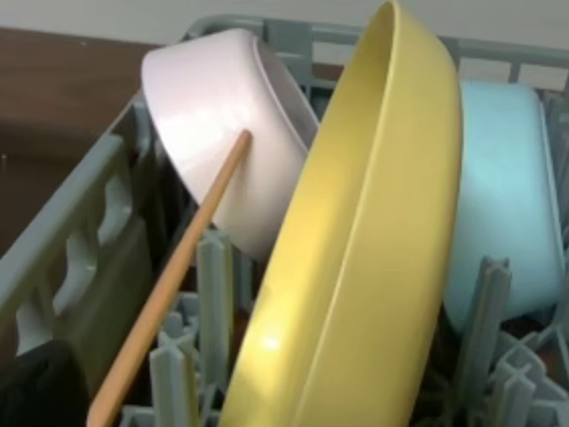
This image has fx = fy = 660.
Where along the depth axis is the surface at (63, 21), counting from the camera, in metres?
0.632 metres
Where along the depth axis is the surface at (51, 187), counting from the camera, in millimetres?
433 millimetres
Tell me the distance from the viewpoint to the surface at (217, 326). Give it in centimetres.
27.0 centimetres
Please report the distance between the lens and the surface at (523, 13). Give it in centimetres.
54.5 centimetres
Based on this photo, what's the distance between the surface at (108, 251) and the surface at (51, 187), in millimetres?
160 millimetres
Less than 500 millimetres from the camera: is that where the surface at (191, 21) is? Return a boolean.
false
